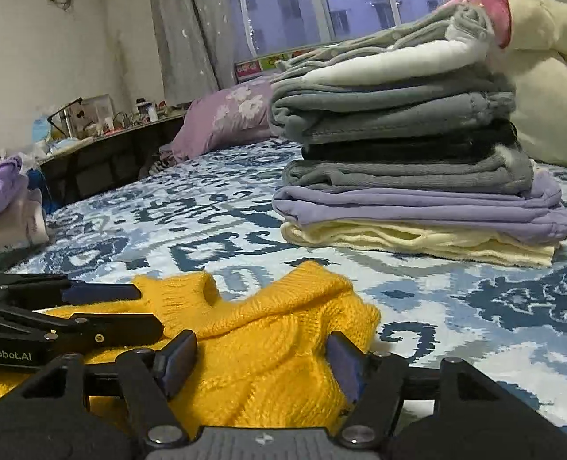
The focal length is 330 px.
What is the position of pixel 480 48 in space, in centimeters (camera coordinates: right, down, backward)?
(16.2, -15.2, -20.4)

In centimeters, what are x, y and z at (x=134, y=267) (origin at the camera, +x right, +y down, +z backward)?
(-17.1, 4.1, -35.1)

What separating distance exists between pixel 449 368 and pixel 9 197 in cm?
65.1

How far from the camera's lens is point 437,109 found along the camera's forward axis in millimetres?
248

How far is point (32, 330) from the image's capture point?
0.388 ft

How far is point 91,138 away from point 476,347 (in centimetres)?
155.9

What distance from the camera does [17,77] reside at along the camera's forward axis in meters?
1.342

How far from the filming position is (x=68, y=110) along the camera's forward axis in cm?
154.3

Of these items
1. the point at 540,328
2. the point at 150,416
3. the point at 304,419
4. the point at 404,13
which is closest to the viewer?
the point at 150,416

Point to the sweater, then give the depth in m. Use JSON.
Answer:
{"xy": [266, 343], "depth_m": 0.126}

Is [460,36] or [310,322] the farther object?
[460,36]

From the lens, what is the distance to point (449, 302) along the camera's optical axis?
0.700 ft

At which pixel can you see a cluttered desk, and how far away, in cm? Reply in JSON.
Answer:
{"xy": [102, 126], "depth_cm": 177.8}

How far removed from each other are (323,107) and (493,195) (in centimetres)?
17.5

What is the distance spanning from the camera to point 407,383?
0.075 meters

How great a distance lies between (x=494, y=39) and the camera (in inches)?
8.05

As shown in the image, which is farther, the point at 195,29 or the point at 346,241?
the point at 195,29

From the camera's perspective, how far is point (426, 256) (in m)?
0.281

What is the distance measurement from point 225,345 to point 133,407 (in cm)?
7.2
